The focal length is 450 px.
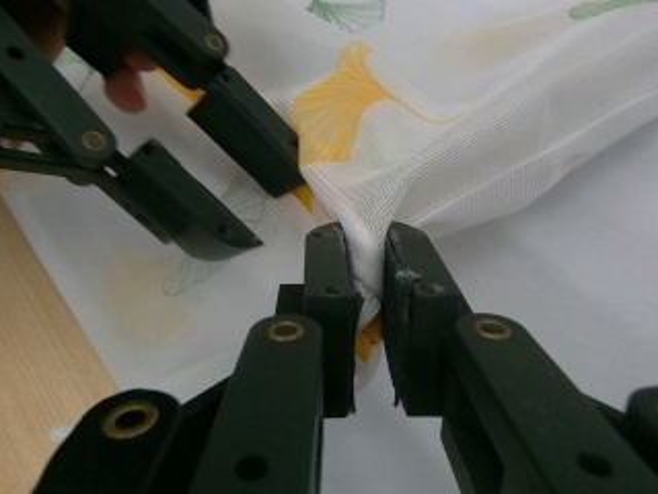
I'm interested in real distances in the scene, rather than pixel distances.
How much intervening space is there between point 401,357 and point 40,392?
176mm

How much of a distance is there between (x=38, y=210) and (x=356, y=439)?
0.186 m

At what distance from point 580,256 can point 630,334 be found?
1.15 inches

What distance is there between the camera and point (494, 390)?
0.058 m

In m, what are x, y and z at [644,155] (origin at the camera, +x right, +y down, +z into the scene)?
(0.114, -0.033, 0.159)

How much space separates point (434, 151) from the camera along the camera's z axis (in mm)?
109

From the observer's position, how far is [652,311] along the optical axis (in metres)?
0.141

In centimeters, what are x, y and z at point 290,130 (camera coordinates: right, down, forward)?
(-1.1, -3.4, 13.1)

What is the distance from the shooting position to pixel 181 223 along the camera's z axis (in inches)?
4.44

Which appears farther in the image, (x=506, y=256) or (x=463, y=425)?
(x=506, y=256)

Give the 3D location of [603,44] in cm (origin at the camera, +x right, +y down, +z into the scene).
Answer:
(8.1, -6.0, 13.0)

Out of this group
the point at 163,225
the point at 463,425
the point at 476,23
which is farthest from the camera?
the point at 476,23

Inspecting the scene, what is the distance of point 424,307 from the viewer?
0.076 metres

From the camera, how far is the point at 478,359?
0.064m

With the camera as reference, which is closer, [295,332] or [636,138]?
[295,332]

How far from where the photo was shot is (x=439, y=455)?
5.59 inches

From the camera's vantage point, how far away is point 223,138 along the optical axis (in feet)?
0.491

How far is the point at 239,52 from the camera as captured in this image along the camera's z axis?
0.186m

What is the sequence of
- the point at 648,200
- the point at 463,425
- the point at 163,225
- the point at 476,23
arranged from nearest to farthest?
the point at 463,425 < the point at 163,225 < the point at 648,200 < the point at 476,23

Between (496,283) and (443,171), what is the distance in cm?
6.2

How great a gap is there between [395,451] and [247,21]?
17.6 centimetres

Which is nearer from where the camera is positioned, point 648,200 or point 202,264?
point 648,200

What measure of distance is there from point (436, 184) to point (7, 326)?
203mm
